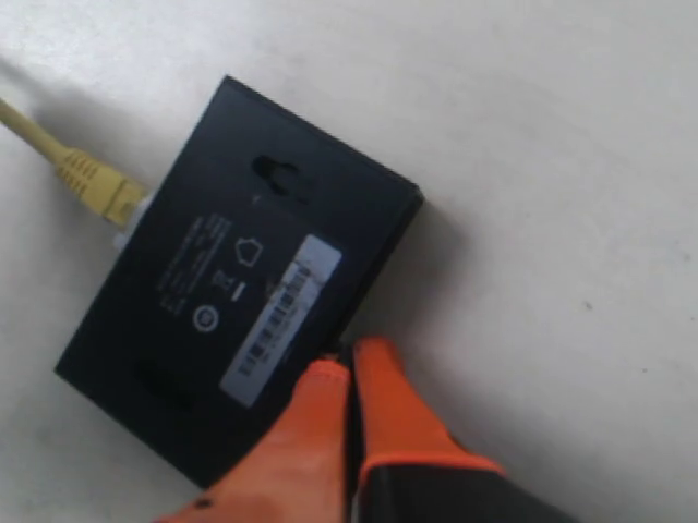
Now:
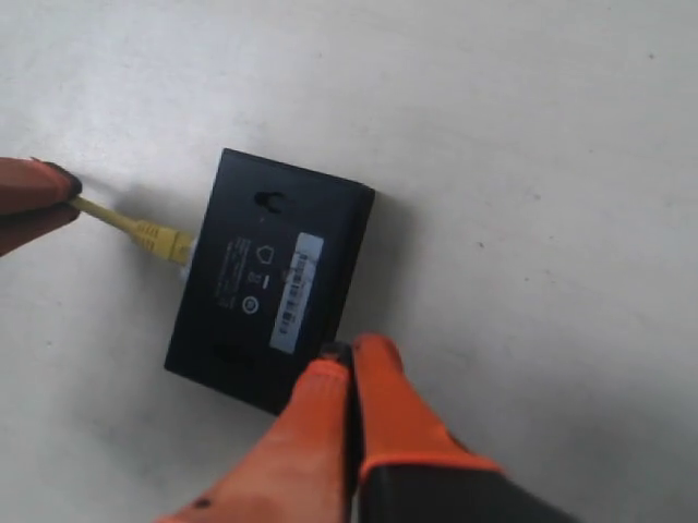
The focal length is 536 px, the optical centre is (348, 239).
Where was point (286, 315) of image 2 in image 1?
[255, 349]
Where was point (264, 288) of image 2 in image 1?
[233, 300]
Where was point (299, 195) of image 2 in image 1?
[321, 177]
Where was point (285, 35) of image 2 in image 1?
out of view
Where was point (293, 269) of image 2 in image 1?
[285, 285]
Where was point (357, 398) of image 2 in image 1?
on the gripper
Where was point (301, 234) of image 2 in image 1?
[310, 237]
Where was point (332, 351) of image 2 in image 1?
on the gripper
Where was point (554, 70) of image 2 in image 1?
out of view
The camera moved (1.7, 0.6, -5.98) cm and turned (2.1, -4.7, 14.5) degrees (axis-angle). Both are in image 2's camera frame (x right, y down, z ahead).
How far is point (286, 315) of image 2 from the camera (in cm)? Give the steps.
Match in image 1: (255, 349)
Lens distortion: small
Corrected for the turn = (255, 349) rotated by (-2.1, 4.7, -14.5) degrees = (332, 383)
Shift in y = 383 - 315 = 68 px
Pixels from centre = 383 - 239 = 144 px
Depth = (focal length · move down - pixels from centre · move ahead) / shift = (536 · 0.6 - 144 · (-5.98)) / 68 = (321.6 - (-861.12)) / 68 = 1182.72 / 68 = 17.4 cm
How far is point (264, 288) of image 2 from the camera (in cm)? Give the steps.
Match in image 1: (233, 300)
Lens distortion: small
Corrected for the turn = (233, 300) rotated by (-2.1, 4.7, -14.5) degrees = (298, 340)
Shift in y = 340 - 288 = 52 px
Pixels from centre = 340 - 239 = 101 px
Depth = (focal length · move down - pixels from centre · move ahead) / shift = (536 · 0.6 - 101 · (-5.98)) / 52 = (321.6 - (-603.98)) / 52 = 925.58 / 52 = 17.8 cm
